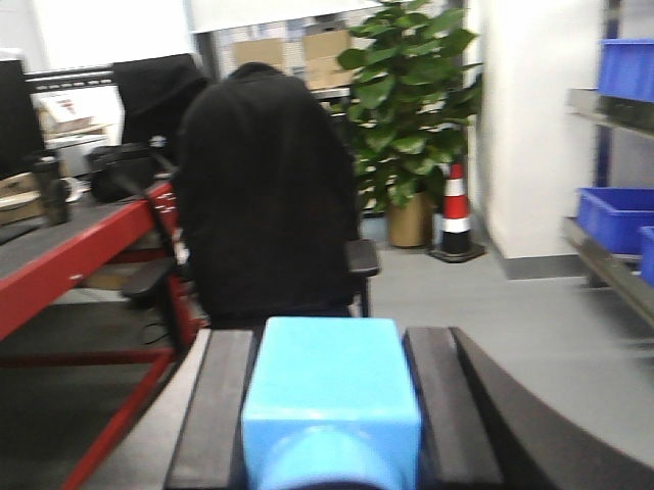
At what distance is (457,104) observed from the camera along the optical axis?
2.589 m

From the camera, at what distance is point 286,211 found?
1.472 m

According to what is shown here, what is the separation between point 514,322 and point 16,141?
1828 mm

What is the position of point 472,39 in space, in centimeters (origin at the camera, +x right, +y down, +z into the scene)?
(71.7, -94.0, 253.3)

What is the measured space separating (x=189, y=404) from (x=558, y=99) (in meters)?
2.248

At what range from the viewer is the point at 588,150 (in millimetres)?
2089

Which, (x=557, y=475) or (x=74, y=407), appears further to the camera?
(x=74, y=407)

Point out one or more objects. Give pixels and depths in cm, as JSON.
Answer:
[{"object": "light blue block", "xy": [333, 394], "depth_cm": 8.7}]

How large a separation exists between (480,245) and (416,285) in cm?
48.6

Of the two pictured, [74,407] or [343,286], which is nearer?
[343,286]

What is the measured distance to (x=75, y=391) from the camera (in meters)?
1.938

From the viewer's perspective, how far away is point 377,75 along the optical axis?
2486 millimetres

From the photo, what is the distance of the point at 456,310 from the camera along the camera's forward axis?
2.171m

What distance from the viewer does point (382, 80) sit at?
97.16 inches

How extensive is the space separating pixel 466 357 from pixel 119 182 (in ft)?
5.406

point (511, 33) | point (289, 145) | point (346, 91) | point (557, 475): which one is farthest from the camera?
point (346, 91)

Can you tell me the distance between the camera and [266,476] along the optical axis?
0.080 m

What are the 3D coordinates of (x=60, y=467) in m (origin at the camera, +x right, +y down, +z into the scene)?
(-0.821, 0.735, 1.582)
